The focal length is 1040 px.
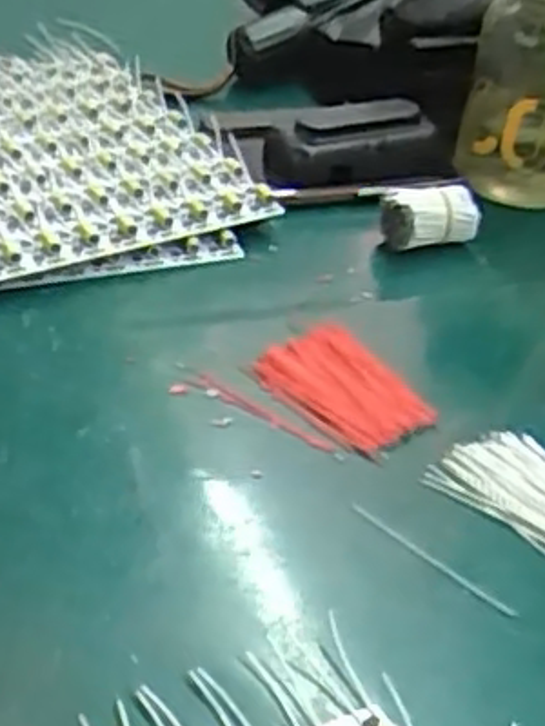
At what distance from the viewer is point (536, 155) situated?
2.103 feet

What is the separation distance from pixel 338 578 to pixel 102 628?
0.307 ft

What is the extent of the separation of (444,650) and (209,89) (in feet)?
1.585

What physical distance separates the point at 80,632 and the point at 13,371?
0.163m

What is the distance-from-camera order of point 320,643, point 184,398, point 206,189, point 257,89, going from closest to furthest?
point 320,643 → point 184,398 → point 206,189 → point 257,89

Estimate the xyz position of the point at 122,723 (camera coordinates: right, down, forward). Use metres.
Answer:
(-0.052, 0.124, 0.344)

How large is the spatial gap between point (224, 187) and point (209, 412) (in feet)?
0.605

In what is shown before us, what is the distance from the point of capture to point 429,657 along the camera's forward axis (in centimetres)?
37.8

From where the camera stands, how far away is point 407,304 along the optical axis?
1.964 ft

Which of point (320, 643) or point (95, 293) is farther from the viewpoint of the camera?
point (95, 293)

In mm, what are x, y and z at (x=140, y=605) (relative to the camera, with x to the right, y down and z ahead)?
(-50, 92, 388)

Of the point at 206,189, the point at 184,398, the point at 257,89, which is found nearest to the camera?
the point at 184,398

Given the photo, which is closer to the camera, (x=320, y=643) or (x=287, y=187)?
(x=320, y=643)

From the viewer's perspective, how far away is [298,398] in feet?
1.621

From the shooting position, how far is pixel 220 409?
0.487 m

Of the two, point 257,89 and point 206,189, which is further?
point 257,89

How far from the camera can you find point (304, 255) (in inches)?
24.06

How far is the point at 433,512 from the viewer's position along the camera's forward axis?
0.441 meters

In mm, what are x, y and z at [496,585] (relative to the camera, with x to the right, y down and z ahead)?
(90, 89, 412)

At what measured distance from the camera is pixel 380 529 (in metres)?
0.432

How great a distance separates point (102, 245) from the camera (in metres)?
0.573

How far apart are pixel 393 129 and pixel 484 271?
4.31 inches

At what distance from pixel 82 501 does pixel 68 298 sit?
0.161 m
